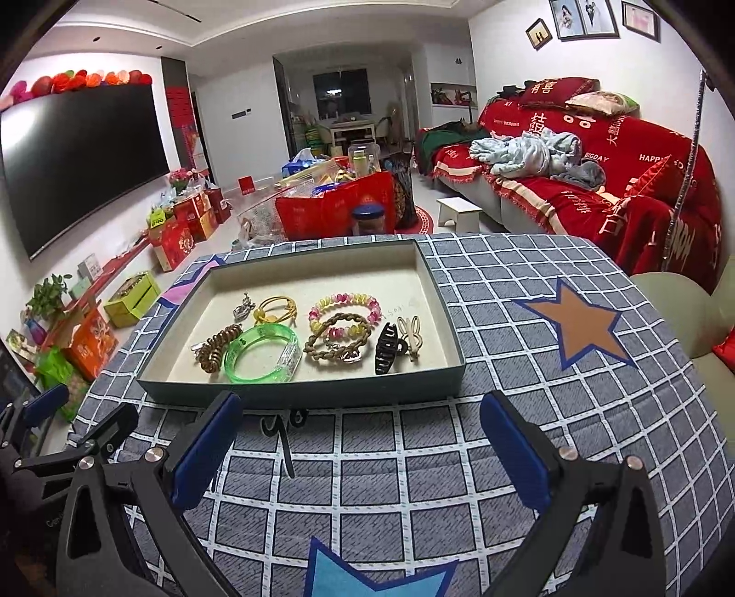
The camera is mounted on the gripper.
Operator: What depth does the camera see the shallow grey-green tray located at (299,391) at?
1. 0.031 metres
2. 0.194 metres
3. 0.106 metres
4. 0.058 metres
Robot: 2.
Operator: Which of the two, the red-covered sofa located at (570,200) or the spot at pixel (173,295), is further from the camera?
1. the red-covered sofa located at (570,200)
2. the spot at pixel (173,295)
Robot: 1.
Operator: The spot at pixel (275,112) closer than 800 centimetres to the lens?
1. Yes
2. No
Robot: 1.
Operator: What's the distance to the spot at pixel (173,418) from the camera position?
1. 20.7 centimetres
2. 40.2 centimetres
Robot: 1.
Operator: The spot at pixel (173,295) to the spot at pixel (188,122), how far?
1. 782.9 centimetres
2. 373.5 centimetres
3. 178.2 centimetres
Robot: 2.
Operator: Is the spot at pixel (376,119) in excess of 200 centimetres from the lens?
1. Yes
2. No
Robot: 1.
